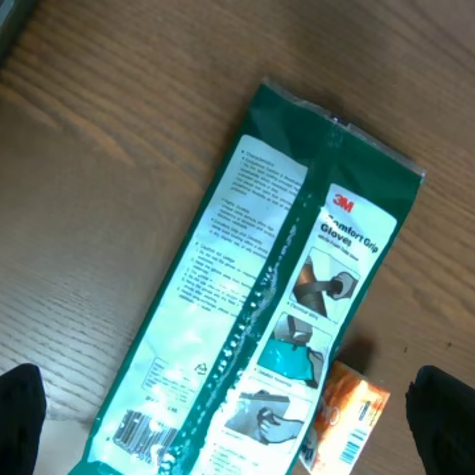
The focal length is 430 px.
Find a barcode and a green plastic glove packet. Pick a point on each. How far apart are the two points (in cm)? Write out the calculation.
Barcode: at (145, 436), depth ≈ 28.0 cm
Green plastic glove packet: at (207, 413), depth ≈ 28.1 cm
Offset in the image plane ≈ 4.3 cm
Depth offset = 28.1 - 28.0 = 0.1 cm
Straight-line distance = √(offset in the image plane² + depth offset²) = √(4.3² + 0.1²) = 4.3 cm
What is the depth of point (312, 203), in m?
0.288
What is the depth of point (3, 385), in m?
0.084
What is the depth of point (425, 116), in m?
0.348
